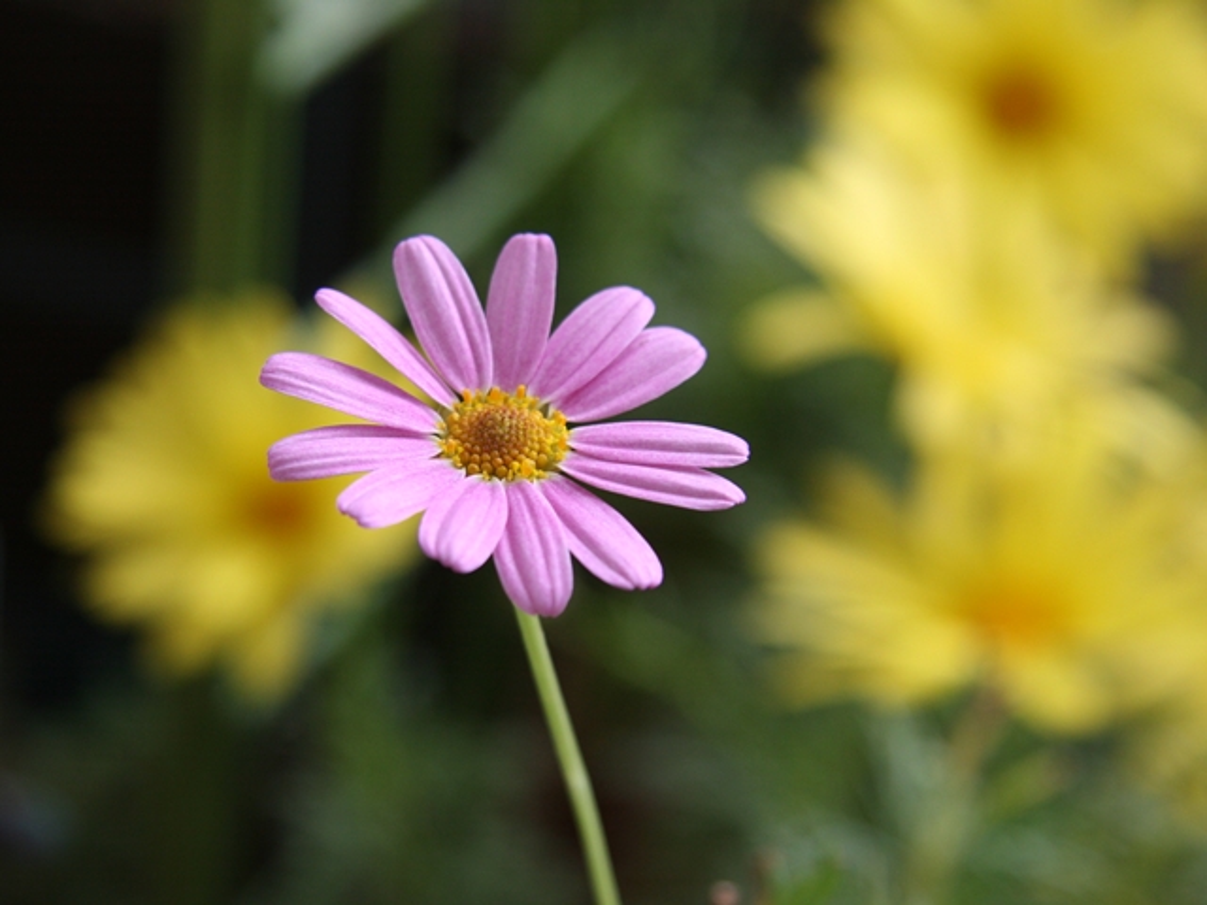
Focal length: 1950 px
(1) In the actual world, the daisy bloom at pixel (510, 425) is how far from the pink petal at pixel (657, 483)? Answer in a sentence.
Solution: They're about 22 mm apart.
(2) how far between pixel (540, 396) and the flower disc florets at pixel (504, 436)
Tell me briefly.
Solution: Close to 5 mm.
(3) Checking: how far is pixel (696, 449) from pixel (444, 332)? Tell me briefly.
Solution: Somewhere around 29 mm.
(4) How far back from the lens is pixel (540, 396)? Tell me briefly.
Solution: About 195 mm.
(5) Need depth of the flower disc florets at pixel (504, 436) from the camera. Tell me briefly.
Solution: Maybe 195 mm.
